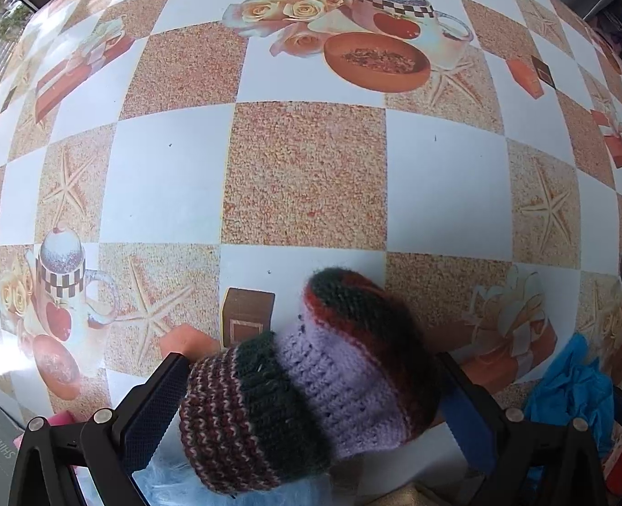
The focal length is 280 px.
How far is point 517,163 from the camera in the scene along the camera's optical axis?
0.304ft

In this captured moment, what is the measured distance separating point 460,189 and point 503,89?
0.069 meters

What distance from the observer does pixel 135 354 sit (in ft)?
0.289

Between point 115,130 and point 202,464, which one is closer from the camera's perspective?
point 202,464

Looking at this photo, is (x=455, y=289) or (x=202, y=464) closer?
(x=202, y=464)

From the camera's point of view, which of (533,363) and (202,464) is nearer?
(202,464)

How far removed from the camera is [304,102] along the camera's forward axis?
0.093 m

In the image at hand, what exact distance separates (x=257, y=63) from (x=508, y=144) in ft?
0.365

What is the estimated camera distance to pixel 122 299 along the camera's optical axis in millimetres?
89

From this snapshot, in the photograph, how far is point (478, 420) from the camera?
0.196 ft

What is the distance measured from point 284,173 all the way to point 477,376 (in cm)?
10.6

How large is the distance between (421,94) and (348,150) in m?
0.043

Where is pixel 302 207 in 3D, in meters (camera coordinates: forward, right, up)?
(0.091, -0.003, 0.015)

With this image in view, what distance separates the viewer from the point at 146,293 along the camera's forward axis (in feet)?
0.294

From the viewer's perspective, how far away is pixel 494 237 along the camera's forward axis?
91 mm

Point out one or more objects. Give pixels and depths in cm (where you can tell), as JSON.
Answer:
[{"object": "bench", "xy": [306, 165], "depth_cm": 9.2}, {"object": "striped knitted hat", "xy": [314, 383]}]

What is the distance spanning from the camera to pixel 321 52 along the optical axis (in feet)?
0.310

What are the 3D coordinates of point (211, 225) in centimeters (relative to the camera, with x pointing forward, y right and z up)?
(9.1, -3.4, 1.0)
